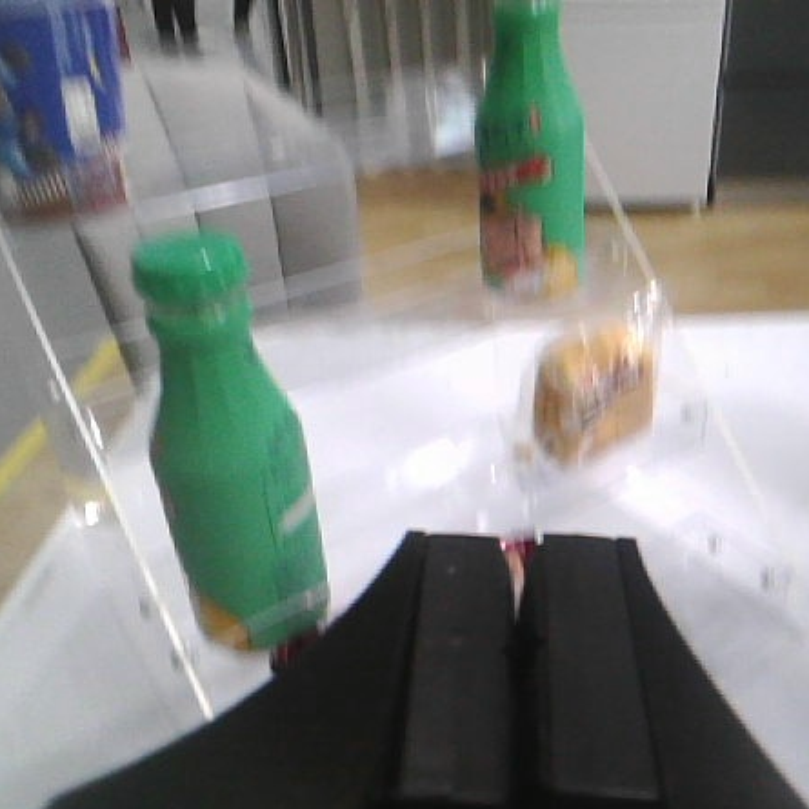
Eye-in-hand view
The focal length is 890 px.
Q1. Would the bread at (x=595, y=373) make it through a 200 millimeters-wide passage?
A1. yes

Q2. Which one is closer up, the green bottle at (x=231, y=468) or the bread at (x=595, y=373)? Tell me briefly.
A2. The green bottle.

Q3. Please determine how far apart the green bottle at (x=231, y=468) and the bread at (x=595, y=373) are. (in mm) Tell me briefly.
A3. Just about 220 millimeters.

